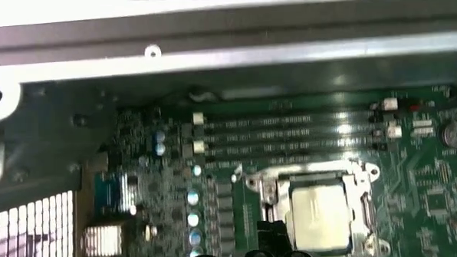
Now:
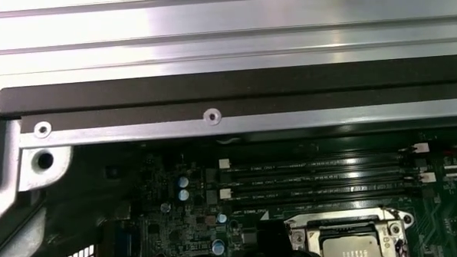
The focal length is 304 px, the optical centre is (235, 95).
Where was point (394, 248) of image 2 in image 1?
[359, 198]
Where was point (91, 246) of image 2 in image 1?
[69, 192]
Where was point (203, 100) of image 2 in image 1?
[146, 39]
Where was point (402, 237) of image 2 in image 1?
[367, 187]
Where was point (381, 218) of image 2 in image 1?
[349, 170]
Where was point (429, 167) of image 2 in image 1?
[397, 122]
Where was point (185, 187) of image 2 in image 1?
[162, 141]
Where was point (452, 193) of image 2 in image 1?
[418, 148]
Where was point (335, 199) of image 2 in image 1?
[306, 152]
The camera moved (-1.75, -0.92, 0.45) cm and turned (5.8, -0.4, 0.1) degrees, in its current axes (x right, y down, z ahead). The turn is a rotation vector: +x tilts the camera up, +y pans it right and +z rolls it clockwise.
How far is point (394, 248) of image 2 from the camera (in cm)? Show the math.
Same point in image 1: (359, 198)
Lens distortion: small
Corrected for the turn = (359, 198) rotated by (-5.8, 0.4, -0.1) degrees = (367, 234)
Disparity in x = 367 - 394 = -27 px
Pixels from centre = 367 - 235 = 132 px
Depth = (focal length * move right - pixels from centre * move ahead) / disparity = (304 * (-1.75) - 132 * 0.45) / (-27) = (-532 - 59.4) / (-27) = -591.4 / (-27) = 21.9 cm
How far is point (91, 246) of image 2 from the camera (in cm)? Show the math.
Same point in image 1: (69, 192)
Lens distortion: small
Corrected for the turn = (69, 192) rotated by (-5.8, 0.4, -0.1) degrees = (66, 227)
Disparity in x = 66 - 91 = -25 px
Pixels from centre = 66 - 235 = -169 px
Depth = (focal length * move right - pixels from centre * move ahead) / disparity = (304 * (-1.75) - (-169) * 0.45) / (-25) = (-532 - (-76.05)) / (-25) = -455.95 / (-25) = 18.2 cm
